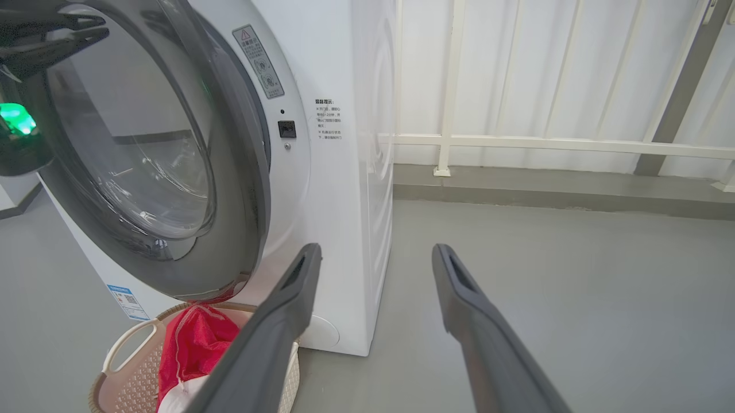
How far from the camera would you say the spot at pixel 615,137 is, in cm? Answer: The spot at pixel 615,137 sits about 113.7 centimeters away.
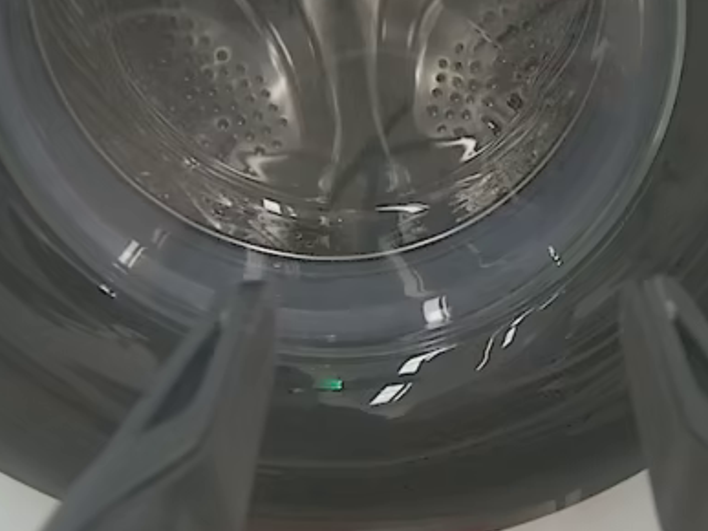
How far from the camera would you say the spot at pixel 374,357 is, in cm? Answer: The spot at pixel 374,357 sits about 45.6 centimeters away.
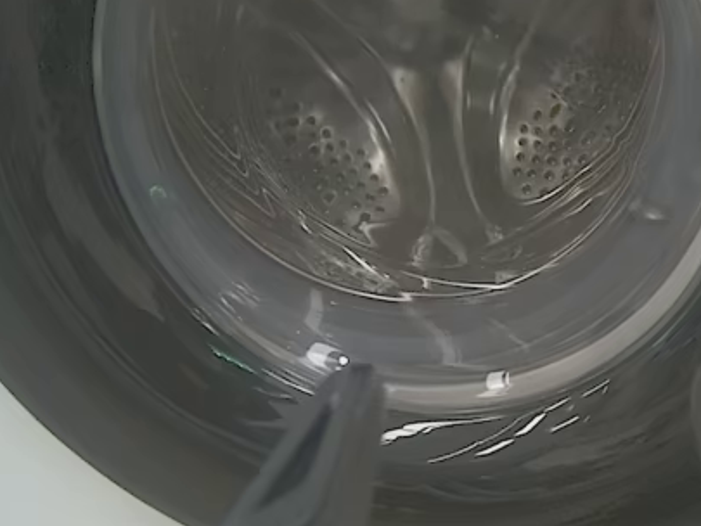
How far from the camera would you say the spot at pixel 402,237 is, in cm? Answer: The spot at pixel 402,237 sits about 49.9 centimeters away.
